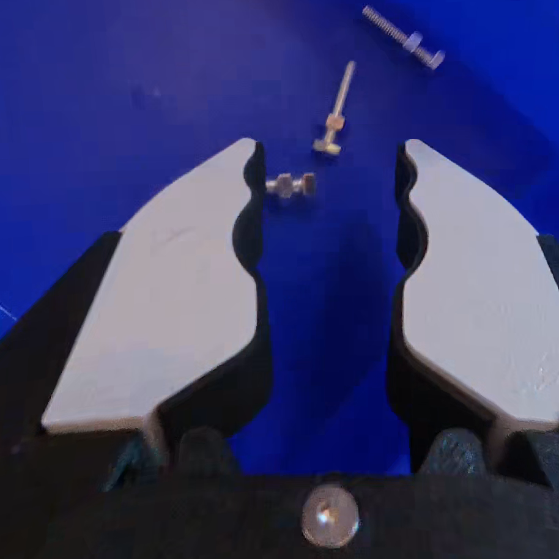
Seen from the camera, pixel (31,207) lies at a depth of 18.9 cm.
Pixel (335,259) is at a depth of 18.9 cm.
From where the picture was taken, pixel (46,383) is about 7.5 cm away.
